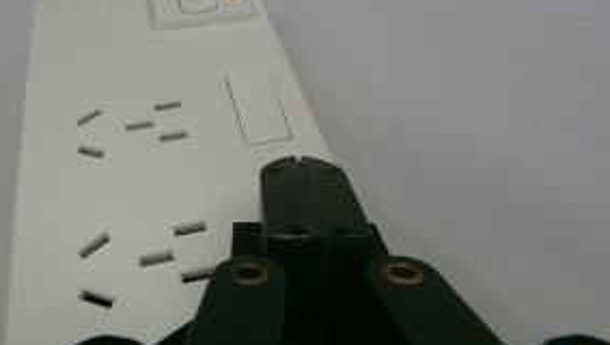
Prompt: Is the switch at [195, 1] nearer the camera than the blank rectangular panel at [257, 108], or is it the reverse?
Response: the blank rectangular panel

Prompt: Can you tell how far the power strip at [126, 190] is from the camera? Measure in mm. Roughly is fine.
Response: 118 millimeters

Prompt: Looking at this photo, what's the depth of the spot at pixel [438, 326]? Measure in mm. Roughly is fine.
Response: 61 millimeters

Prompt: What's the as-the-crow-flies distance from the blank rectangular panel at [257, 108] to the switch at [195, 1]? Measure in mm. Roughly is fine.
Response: 58 millimeters

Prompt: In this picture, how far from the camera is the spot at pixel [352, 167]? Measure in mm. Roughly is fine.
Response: 162 millimeters

